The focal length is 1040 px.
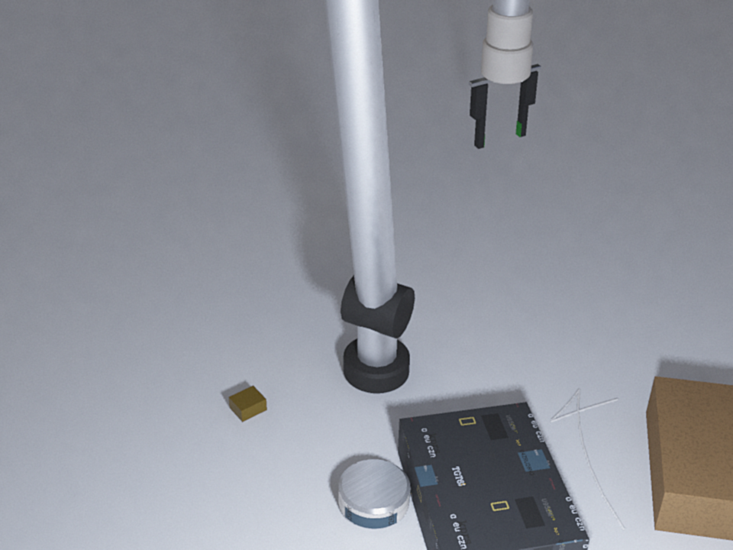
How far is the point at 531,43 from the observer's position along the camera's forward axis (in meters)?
1.560

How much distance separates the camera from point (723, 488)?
3.907ft

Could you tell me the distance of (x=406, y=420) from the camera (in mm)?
1277

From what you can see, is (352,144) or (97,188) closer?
(352,144)

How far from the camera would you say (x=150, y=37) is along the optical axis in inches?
90.53

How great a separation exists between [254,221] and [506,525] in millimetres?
765

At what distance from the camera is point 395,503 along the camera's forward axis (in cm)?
120.8

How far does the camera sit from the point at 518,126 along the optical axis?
1674 mm

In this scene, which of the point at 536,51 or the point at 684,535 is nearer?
the point at 684,535

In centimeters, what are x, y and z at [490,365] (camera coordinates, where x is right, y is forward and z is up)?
(17.3, 145.2, -12.6)

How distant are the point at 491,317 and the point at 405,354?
0.605 ft

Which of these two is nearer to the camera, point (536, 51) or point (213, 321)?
point (213, 321)

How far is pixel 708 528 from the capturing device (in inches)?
47.55

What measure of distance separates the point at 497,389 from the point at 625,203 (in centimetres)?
53.6

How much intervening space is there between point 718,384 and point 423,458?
15.85 inches

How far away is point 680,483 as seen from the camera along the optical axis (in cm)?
119.6

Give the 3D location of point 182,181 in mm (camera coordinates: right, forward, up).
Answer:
(-323, 1825, 164)
